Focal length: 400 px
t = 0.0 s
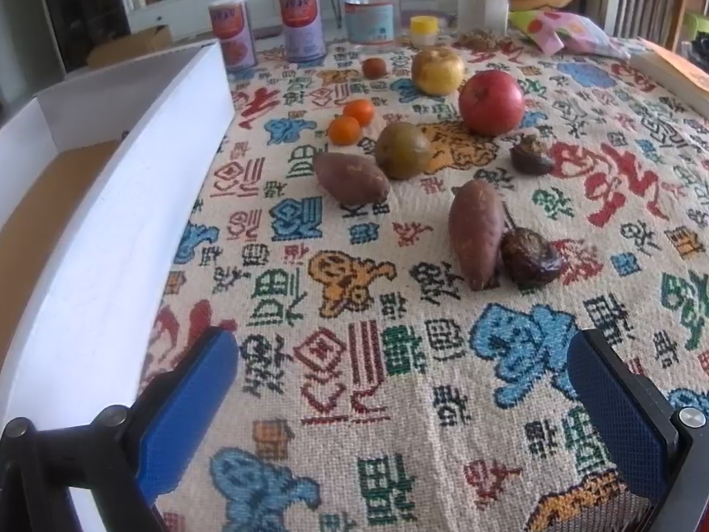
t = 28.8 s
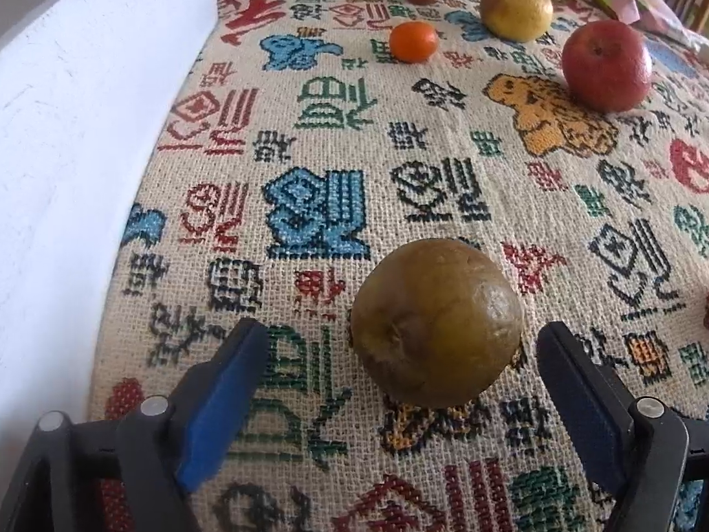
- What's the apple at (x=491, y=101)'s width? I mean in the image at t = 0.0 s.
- To fit around the apple at (x=491, y=101), the fingers should spread 6.6 centimeters.
